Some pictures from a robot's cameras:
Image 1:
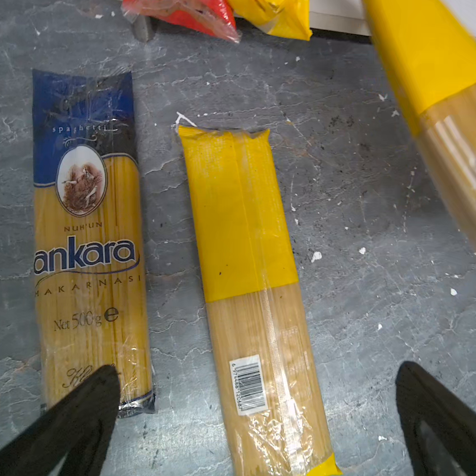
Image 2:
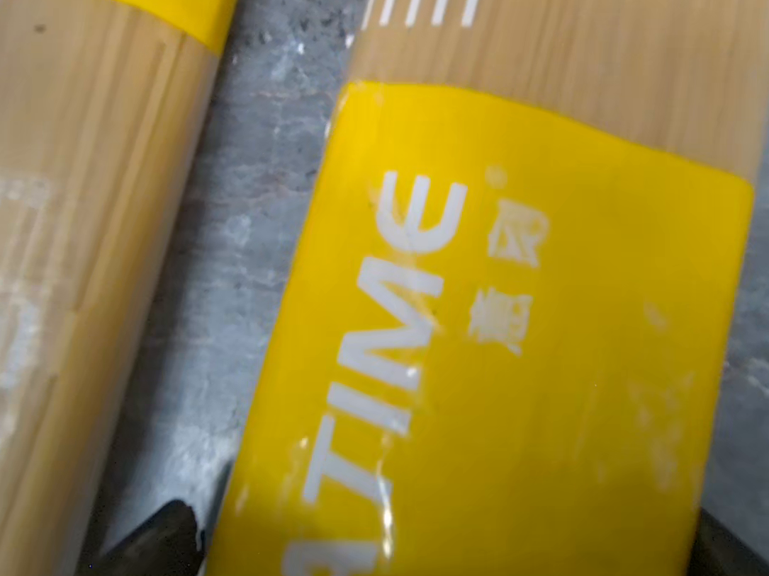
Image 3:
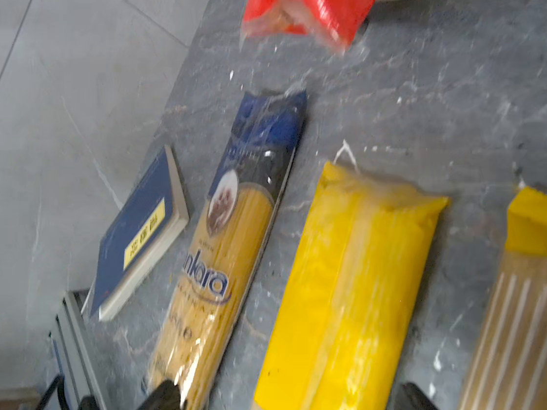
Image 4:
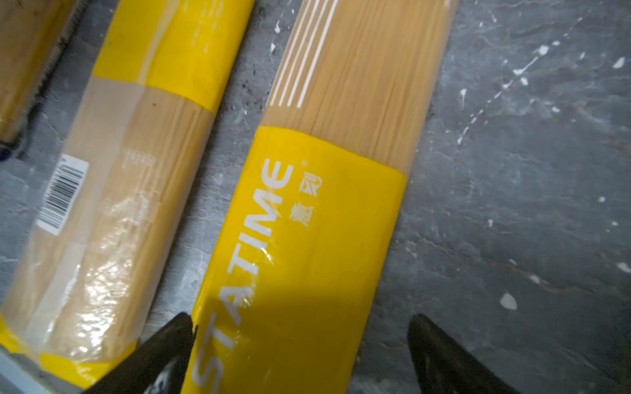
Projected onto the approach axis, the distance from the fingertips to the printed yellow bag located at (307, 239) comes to 1.7cm.
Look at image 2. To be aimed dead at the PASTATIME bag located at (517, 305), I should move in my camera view up.
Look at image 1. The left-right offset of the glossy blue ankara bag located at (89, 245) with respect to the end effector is 12.7cm to the left.
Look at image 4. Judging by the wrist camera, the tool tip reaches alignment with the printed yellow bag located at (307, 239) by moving up.
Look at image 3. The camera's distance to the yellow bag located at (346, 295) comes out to 18.2cm.
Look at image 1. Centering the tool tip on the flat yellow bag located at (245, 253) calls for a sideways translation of 0.9cm to the left.
